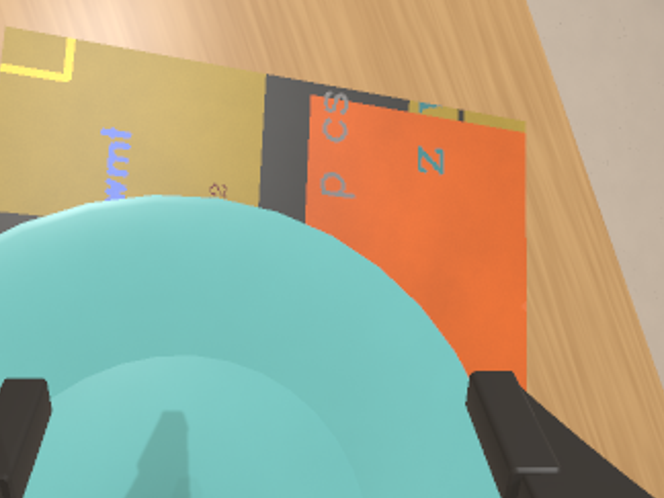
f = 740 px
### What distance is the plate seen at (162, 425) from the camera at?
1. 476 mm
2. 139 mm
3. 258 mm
3.

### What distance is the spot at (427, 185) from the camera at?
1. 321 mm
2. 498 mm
1.

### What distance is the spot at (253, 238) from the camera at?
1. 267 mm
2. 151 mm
1.

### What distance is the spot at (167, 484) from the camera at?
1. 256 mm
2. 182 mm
1.

